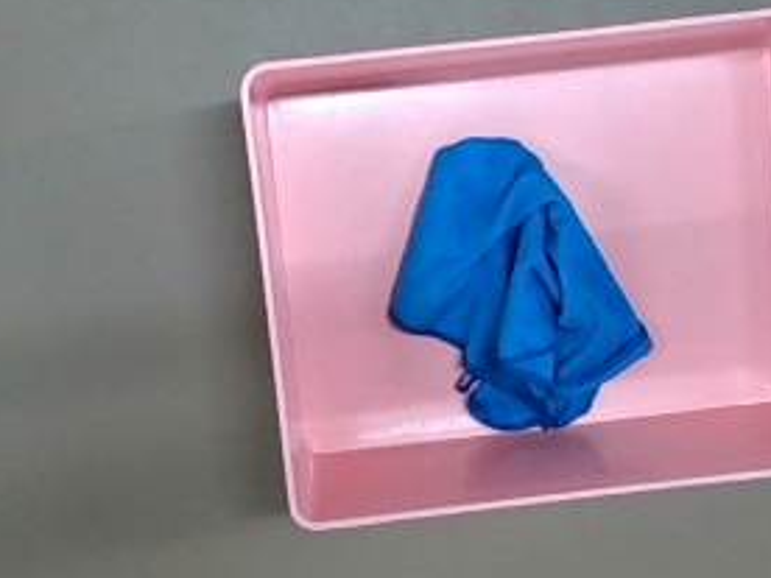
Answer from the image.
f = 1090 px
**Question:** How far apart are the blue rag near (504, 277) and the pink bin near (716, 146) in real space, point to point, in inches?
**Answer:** Roughly 6.1in in a straight line.

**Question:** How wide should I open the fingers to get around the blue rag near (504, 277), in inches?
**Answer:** roughly 3.9in

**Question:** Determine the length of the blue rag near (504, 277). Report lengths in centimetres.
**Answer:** It comes to about 15.1cm.

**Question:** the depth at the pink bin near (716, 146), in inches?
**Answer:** The camera is 25.0in from the pink bin near (716, 146).

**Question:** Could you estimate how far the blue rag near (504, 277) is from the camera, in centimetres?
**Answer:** Close to 60.6cm.

